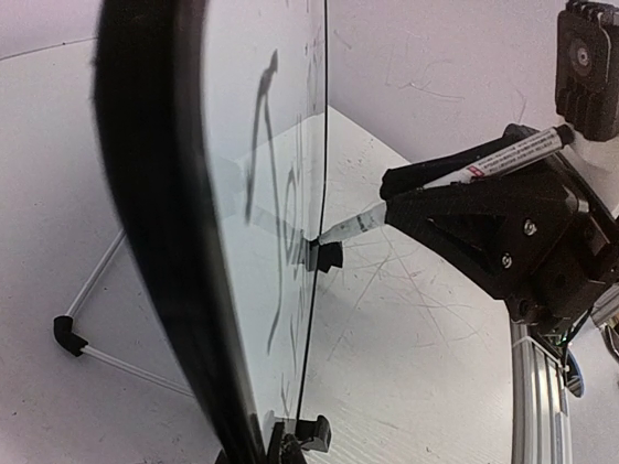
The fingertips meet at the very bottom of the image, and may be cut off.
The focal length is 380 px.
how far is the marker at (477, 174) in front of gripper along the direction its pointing 8.2 cm
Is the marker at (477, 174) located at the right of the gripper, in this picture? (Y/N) Y
